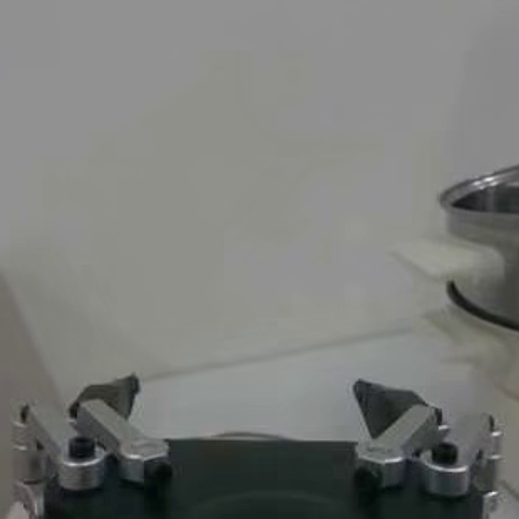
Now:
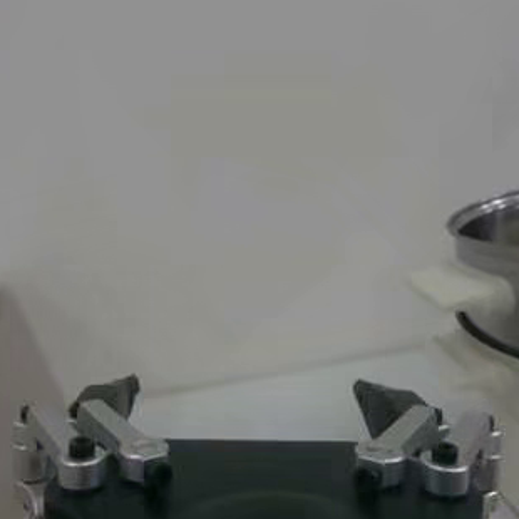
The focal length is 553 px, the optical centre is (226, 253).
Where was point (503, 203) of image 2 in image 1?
[495, 180]
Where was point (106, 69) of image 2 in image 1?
[97, 48]
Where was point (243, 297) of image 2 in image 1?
[235, 279]
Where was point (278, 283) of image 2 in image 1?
[271, 266]
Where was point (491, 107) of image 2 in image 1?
[484, 89]
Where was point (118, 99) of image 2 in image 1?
[109, 79]
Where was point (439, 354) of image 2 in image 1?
[430, 328]
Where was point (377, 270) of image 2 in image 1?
[370, 252]
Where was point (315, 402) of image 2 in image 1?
[307, 384]
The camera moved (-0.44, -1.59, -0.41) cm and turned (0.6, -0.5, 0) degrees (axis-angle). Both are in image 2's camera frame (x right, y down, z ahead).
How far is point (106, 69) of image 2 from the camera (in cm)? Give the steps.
Same point in image 1: (97, 48)
Lens distortion: small
Without the rotation = (97, 48) rotated by (-0.6, 0.5, 0) degrees = (103, 55)
Shift in y = 55 − 69 = -14 px
Pixels from centre = 55 − 253 = -198 px
Depth = (focal length × move down − pixels from centre × move ahead) / shift = (553 × (-1.59) − (-198) × (-0.41)) / (-14) = (-879.27 − 81.18) / (-14) = -960.45 / (-14) = 68.6 cm
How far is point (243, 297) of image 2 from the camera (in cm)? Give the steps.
Same point in image 1: (235, 279)
Lens distortion: small
Without the rotation = (235, 279) rotated by (-0.6, 0.5, 0) degrees = (240, 285)
Shift in y = 285 − 297 = -12 px
Pixels from centre = 285 − 253 = 32 px
Depth = (focal length × move down − pixels from centre × move ahead) / shift = (553 × (-1.59) − 32 × (-0.41)) / (-12) = (-879.27 − (-13.12)) / (-12) = -866.15 / (-12) = 72.2 cm
